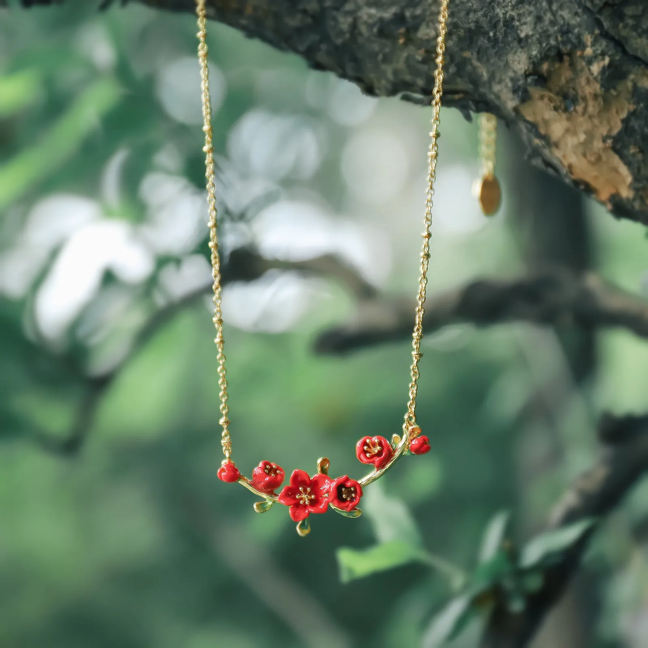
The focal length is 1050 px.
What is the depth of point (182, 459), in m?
0.39
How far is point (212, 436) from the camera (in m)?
0.39
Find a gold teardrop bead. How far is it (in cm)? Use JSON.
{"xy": [488, 194], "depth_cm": 25.8}
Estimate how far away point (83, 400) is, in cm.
35.1
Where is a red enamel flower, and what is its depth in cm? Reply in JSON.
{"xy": [306, 494], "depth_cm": 22.7}
